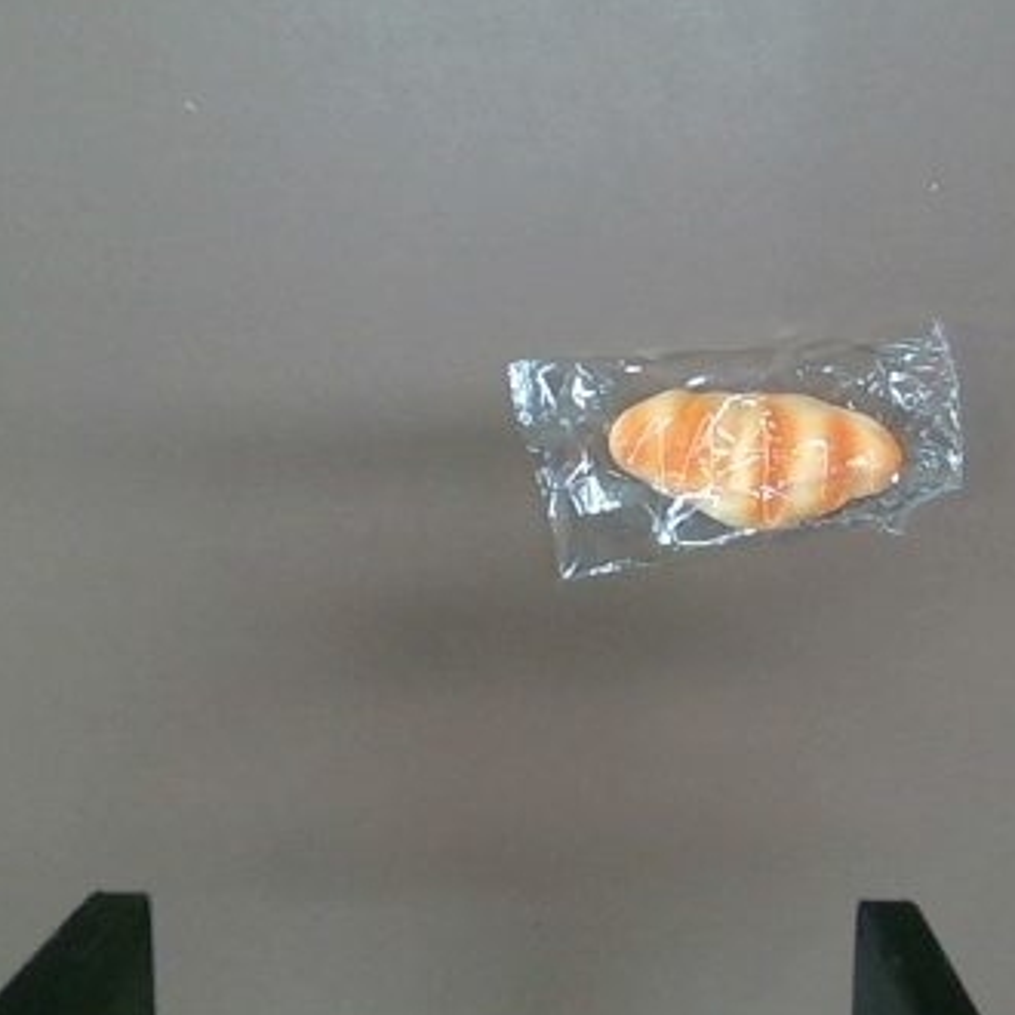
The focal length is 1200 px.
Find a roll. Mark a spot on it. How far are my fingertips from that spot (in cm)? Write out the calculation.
Where the fingertips would meet: at (495, 857), depth ≈ 16.3 cm
Roll: at (752, 456), depth ≈ 53.5 cm
Ahead = object depth − fingertip depth = 53.5 − 16.3 = 37.2 cm
Right of the fingertips ≈ 8.7 cm
Down from the fingertips ≈ -6.1 cm
Straight-line distance = √(ahead² + right² + down²) = √(37.2² + 8.7² + (-6.1)²) = 38.7 cm
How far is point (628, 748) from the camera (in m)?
0.60
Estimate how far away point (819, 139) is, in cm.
53.7
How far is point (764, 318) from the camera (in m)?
0.56
